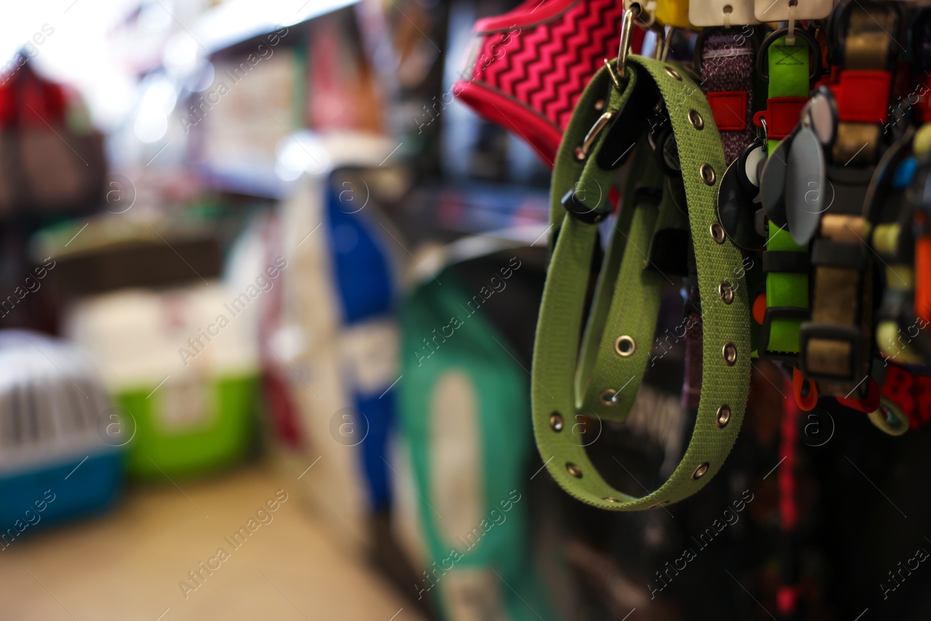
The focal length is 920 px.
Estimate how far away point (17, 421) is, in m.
1.524
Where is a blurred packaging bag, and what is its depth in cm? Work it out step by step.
Pixel: (333, 330)
Edge pixels: (330, 137), (344, 543)
Size in pixels = sqrt((344 - 330)**2 + (543 - 137)**2) = 406 px
True size ~ 61.9 cm
Depth = focal length * true size / size in pixels = 920 * 61.9 / 406 = 140.3 cm
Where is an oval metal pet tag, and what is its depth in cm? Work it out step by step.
Pixel: (805, 186)
Edge pixels: (803, 245), (807, 124)
Size in pixels = sqrt((807 - 803)**2 + (245 - 124)**2) = 121 px
True size ~ 6.5 cm
Depth = focal length * true size / size in pixels = 920 * 6.5 / 121 = 49.4 cm
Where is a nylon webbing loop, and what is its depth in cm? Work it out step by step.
Pixel: (636, 294)
Edge pixels: (621, 507), (651, 60)
Size in pixels = sqrt((651 - 621)**2 + (507 - 60)**2) = 448 px
True size ~ 28.9 cm
Depth = focal length * true size / size in pixels = 920 * 28.9 / 448 = 59.3 cm
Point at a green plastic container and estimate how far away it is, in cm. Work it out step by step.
Pixel: (195, 437)
Edge pixels: (131, 449), (254, 410)
Size in pixels = sqrt((254 - 131)**2 + (449 - 410)**2) = 129 px
True size ~ 25.4 cm
Depth = focal length * true size / size in pixels = 920 * 25.4 / 129 = 181.1 cm
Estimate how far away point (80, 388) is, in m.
1.602
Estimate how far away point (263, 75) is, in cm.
194.1
